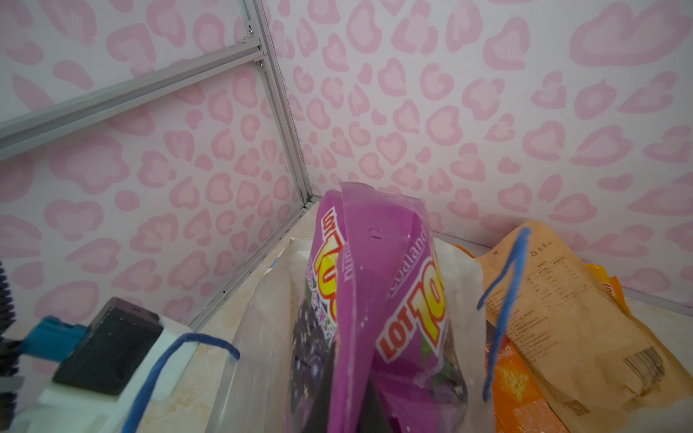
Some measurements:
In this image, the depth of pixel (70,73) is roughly 33.5 centimeters.
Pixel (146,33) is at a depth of 39.0 centimeters.
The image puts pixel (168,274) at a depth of 51.4 centimeters.
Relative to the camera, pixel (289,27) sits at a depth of 50.6 centimeters.
